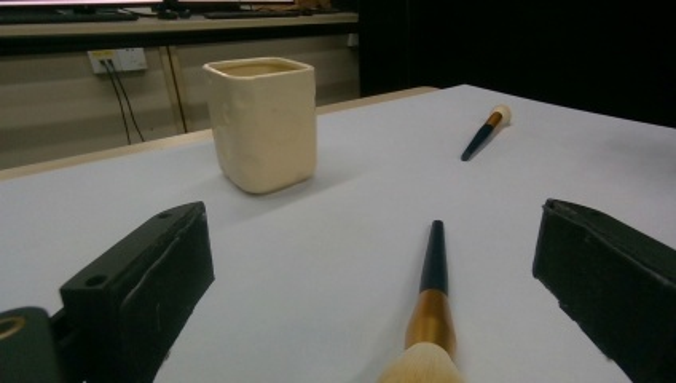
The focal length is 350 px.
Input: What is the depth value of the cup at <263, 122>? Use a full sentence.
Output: From the viewpoint of this photo, the cup at <263, 122> is 0.287 metres away.
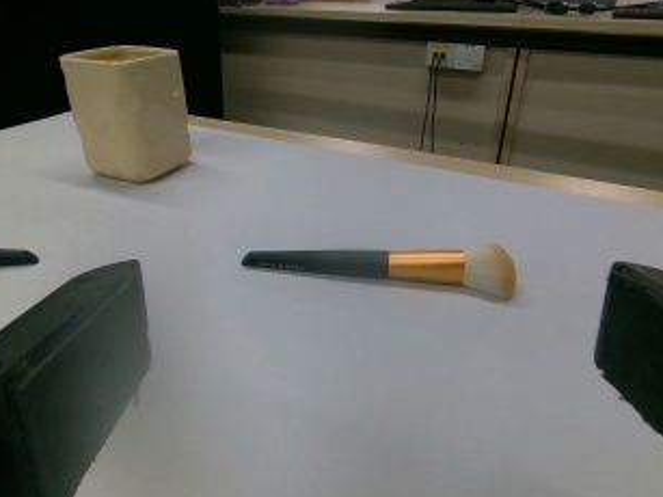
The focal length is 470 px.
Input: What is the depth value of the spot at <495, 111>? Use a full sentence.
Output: From the viewpoint of this photo, the spot at <495, 111> is 1.430 metres away.
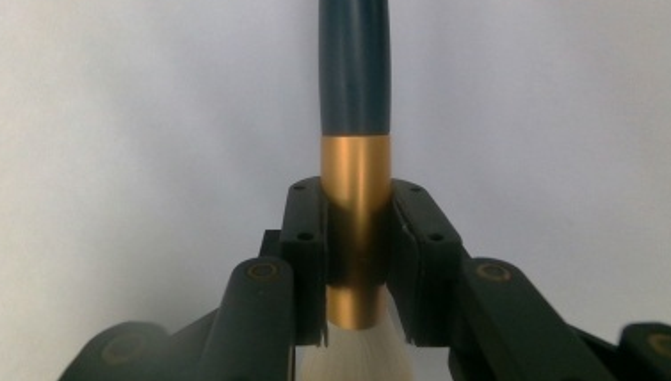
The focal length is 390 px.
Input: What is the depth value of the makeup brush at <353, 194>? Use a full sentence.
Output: From the viewpoint of this photo, the makeup brush at <353, 194> is 0.082 metres away.
